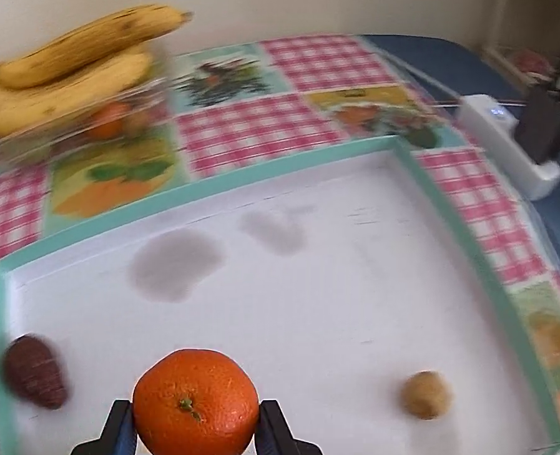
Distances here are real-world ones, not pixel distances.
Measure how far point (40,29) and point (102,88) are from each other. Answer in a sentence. The segment joining point (40,29) and point (102,88) has a length of 16.7 centimeters.
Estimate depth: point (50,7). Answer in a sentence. In camera coordinates, point (50,7) has a depth of 31.4 centimeters.
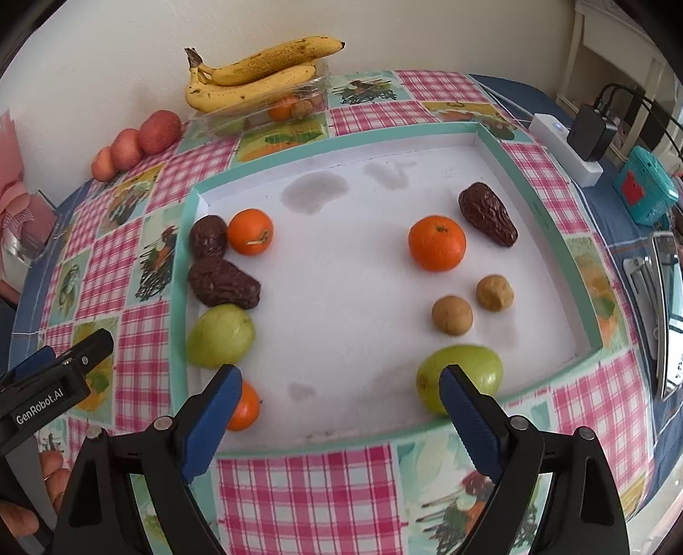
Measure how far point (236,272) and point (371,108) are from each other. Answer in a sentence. The segment joining point (236,272) and point (371,108) has a length of 27.3 centimeters.
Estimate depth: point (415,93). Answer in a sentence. In camera coordinates, point (415,93) has a depth of 31.4 centimeters.
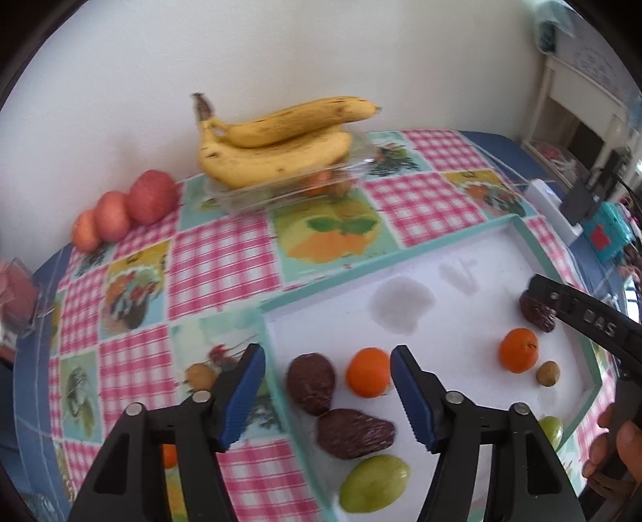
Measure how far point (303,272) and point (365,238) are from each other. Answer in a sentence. The segment joining point (303,272) and point (365,238) has a length of 7.0 centimeters.
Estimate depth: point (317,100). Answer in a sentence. In camera coordinates, point (317,100) has a depth of 21.8 centimeters.
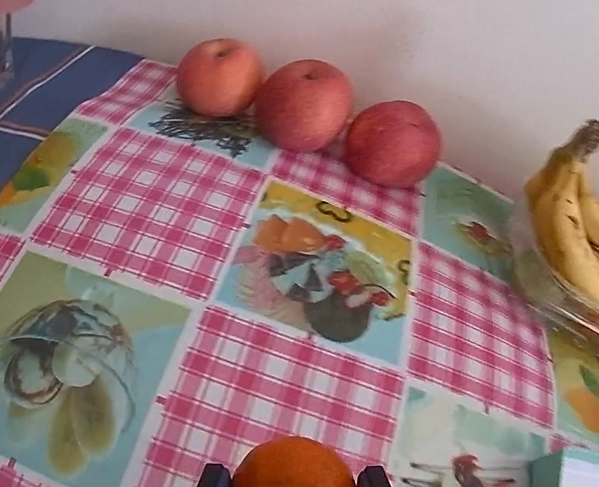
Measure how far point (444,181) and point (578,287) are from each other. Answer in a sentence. The segment joining point (444,181) and point (578,287) has a length of 16.5 centimeters.
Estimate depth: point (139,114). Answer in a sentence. In camera coordinates, point (139,114) has a depth of 33.8 centimeters.
